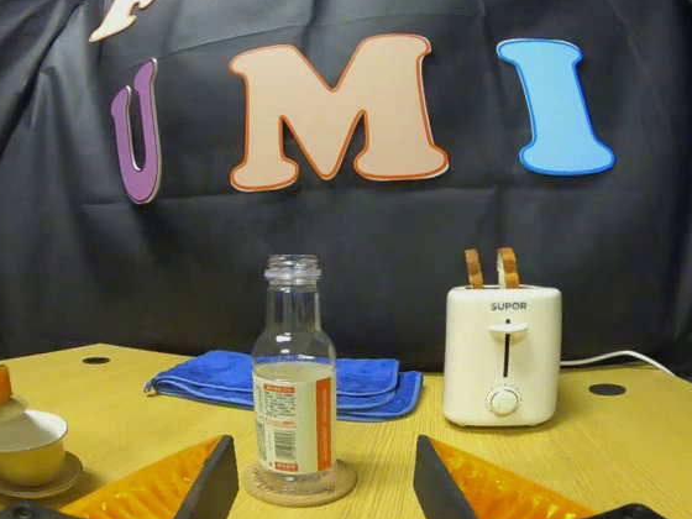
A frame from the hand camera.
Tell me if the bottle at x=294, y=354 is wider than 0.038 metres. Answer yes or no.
Yes
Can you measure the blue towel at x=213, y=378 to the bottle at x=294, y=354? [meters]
The distance is about 0.32 metres.
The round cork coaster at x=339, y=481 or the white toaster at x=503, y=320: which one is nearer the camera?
The closer one is the round cork coaster.
